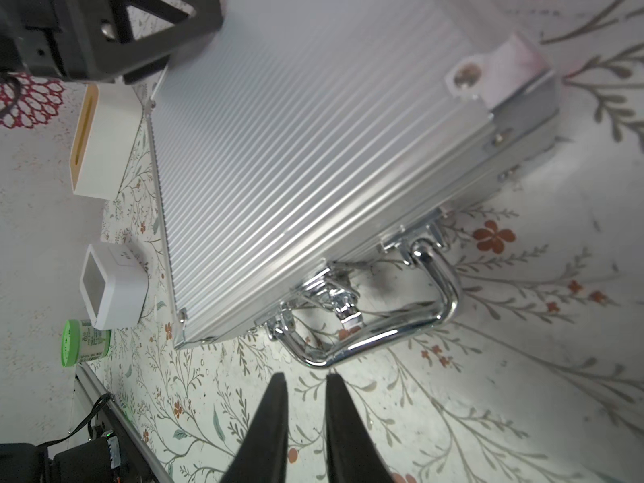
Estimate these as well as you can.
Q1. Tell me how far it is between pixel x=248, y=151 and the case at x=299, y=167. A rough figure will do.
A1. 39 mm.

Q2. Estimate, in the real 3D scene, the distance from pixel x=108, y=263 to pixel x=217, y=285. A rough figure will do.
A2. 307 mm.

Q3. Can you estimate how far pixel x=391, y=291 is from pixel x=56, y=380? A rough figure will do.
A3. 759 mm.

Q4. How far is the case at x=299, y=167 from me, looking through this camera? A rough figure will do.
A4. 116 mm.

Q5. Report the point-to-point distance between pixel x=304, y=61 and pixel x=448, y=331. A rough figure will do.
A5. 134 mm.

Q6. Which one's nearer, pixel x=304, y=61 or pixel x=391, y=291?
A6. Pixel x=304, y=61.

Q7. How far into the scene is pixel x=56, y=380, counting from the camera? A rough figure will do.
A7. 539 mm.

